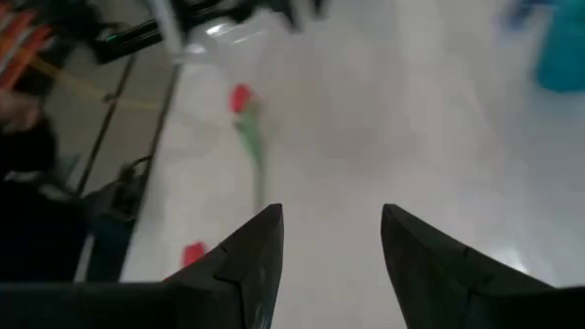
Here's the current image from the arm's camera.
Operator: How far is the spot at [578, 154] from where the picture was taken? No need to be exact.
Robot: Its depth is about 28 centimeters.
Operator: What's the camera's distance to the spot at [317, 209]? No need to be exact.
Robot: Close to 36 centimeters.
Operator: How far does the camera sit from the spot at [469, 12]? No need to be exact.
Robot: I'd estimate 41 centimeters.
